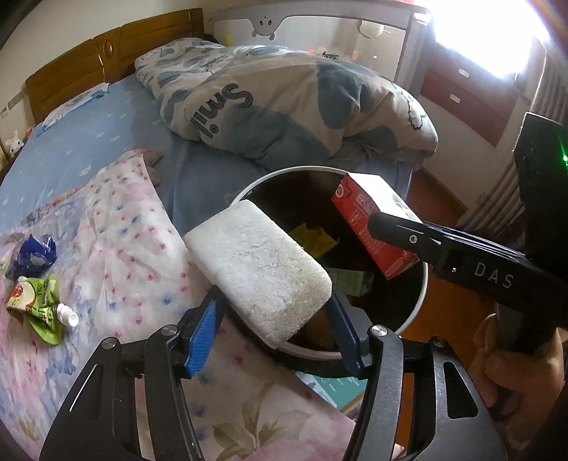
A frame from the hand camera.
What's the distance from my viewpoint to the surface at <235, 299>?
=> 9.8 cm or so.
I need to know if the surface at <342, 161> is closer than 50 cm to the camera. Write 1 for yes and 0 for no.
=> 1
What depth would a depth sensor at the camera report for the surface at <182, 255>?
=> About 19.9 cm.
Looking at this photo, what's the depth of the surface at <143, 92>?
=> Around 81.5 cm.
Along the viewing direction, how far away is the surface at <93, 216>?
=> Roughly 21.6 cm.
